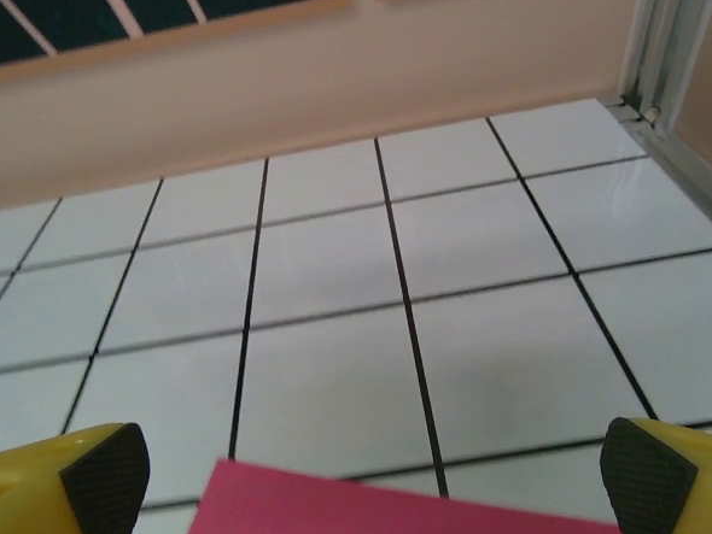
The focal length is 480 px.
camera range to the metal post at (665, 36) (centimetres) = 38.8
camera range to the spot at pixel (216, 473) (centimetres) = 23.2
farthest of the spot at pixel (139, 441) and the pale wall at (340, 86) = pale wall at (340, 86)
